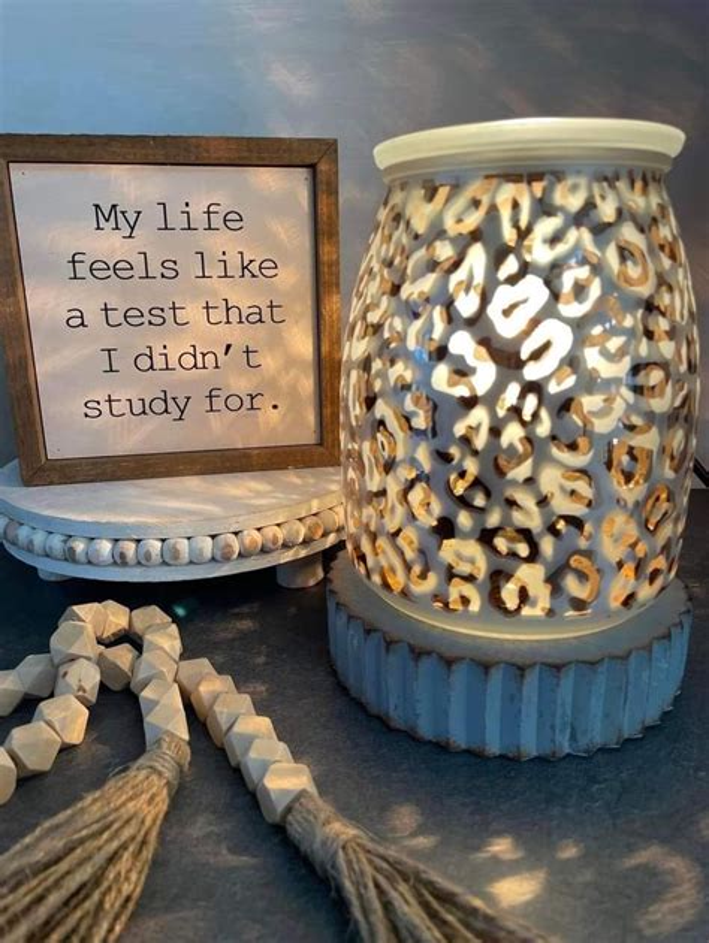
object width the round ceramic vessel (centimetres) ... 11
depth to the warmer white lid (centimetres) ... 39
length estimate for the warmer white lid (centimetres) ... 10
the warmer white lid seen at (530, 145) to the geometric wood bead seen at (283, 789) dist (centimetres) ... 22
